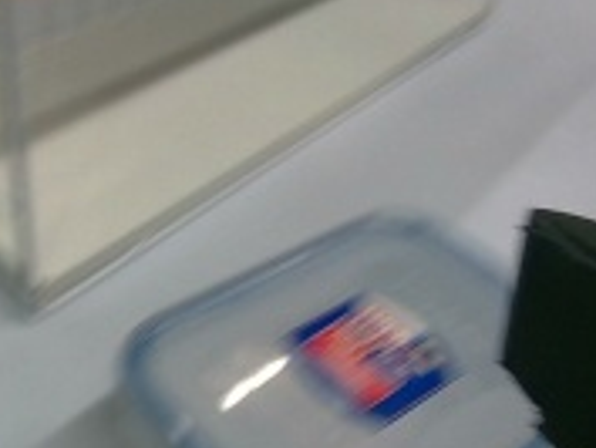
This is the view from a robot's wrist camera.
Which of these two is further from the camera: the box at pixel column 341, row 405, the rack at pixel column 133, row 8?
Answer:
The rack.
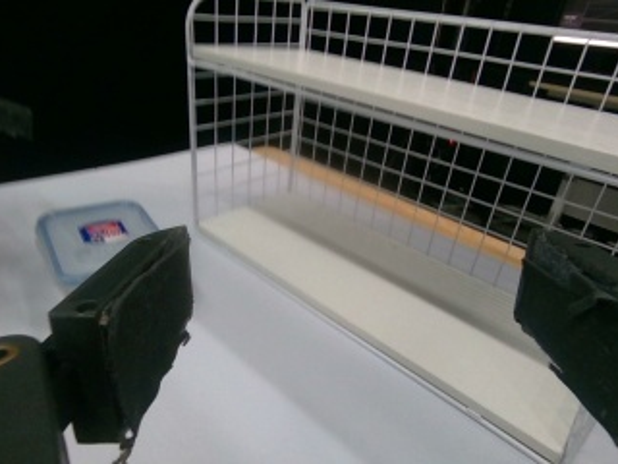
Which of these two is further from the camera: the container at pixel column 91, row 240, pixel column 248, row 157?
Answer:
Pixel column 248, row 157.
